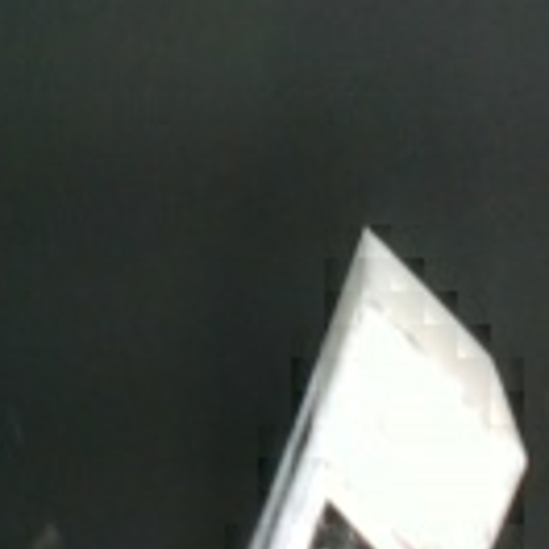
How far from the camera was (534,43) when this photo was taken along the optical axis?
0.126 meters

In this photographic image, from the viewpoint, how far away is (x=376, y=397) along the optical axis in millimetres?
107

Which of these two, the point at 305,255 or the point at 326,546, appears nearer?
the point at 326,546

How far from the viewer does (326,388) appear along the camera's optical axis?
0.362ft

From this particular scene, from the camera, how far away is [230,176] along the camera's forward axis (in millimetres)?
137

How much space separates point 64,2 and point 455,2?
80 mm

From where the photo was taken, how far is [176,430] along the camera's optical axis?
146 millimetres

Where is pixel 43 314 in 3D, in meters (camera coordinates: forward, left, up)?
(0.147, 0.051, -0.005)

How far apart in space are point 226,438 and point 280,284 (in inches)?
0.91

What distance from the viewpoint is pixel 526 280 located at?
131 mm

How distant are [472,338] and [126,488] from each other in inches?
3.05

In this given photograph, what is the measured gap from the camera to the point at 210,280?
141 millimetres

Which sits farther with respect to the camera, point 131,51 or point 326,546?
point 131,51

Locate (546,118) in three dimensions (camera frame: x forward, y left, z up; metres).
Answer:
(0.127, -0.053, 0.017)

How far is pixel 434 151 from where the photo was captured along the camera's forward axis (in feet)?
0.429
